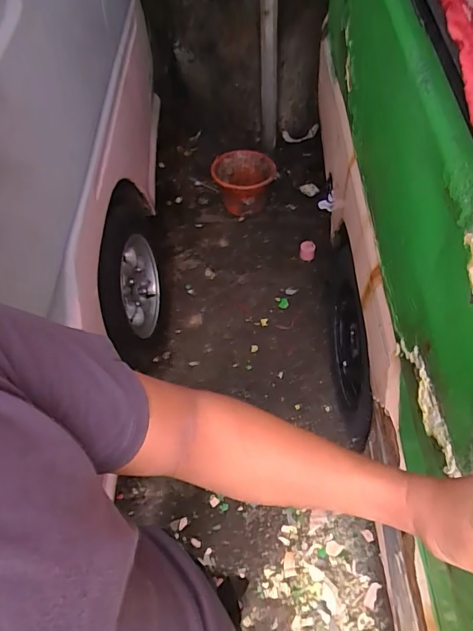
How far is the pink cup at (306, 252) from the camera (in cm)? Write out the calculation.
Opposite edges: (307, 240), (307, 262)
Actual size ~ 9.1 cm
Size in the image = 262 - 240 = 22 px
Focal length ~ 430 px
Distance from the camera = focal length * actual size / size in the image = 430 * 9.1 / 22 = 177.9 cm
